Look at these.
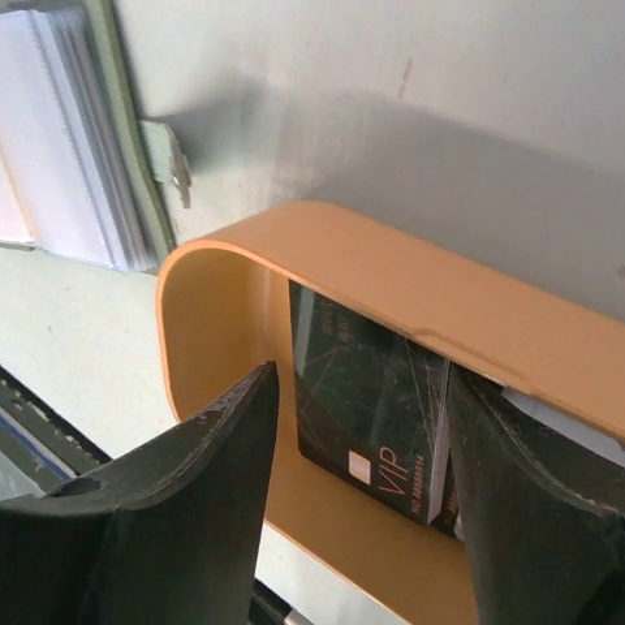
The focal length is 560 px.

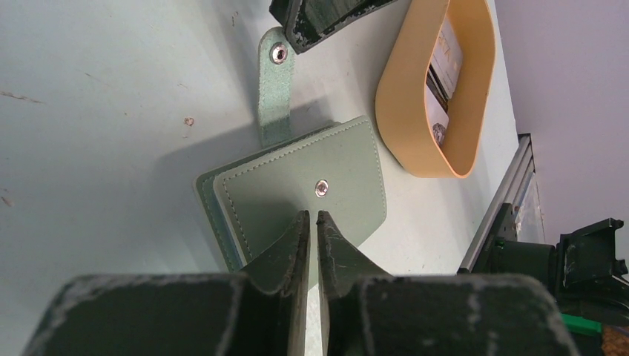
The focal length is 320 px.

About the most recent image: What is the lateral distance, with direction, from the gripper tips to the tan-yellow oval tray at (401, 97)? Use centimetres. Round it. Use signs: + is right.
6
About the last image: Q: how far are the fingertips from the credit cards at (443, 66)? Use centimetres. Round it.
22
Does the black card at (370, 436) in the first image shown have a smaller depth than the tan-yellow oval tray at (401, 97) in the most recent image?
Yes.
